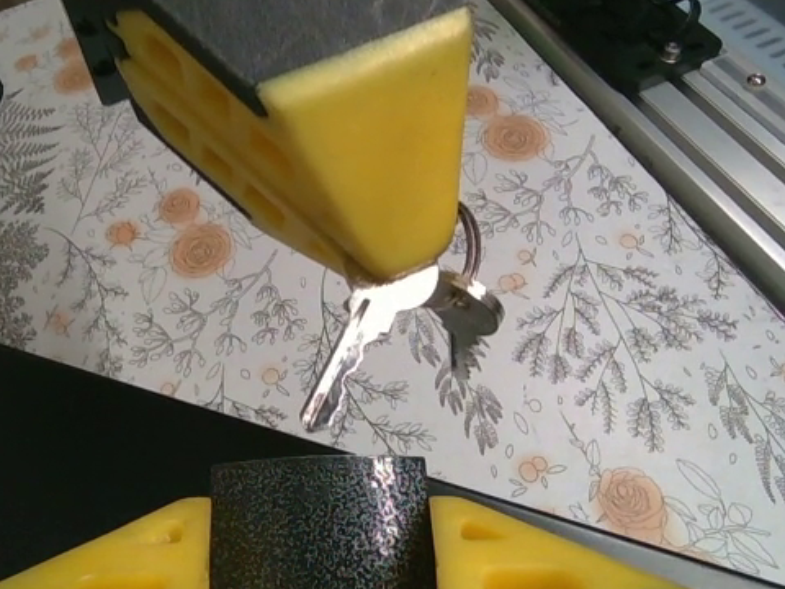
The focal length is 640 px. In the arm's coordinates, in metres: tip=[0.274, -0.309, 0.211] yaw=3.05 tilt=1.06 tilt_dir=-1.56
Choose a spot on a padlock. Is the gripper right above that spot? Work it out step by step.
Padlock: at (321, 552)
Going straight down, the gripper lands at: (322, 533)
Error right in the image: about 0.001 m
Error up in the image: about -0.005 m
Image right, in the arm's axes = (cos(yaw), sin(yaw)) = (cos(3.05), sin(3.05)) = (-0.996, 0.091)
Image up, in the arm's axes = (-sin(yaw), cos(yaw)) = (-0.091, -0.996)
Move = error right * image right + error up * image up = 0.001 * (-0.996, 0.091) + (-0.005) * (-0.091, -0.996) = (-0.001, 0.005) m
Goal = tip + move = (0.274, -0.309) + (-0.001, 0.005) = (0.273, -0.304) m
Length of the move = sqrt((-0.001)^2 + 0.005^2) = 0.005 m
Lined up (within 0.02 m)? 0.005 < 0.02, so yes
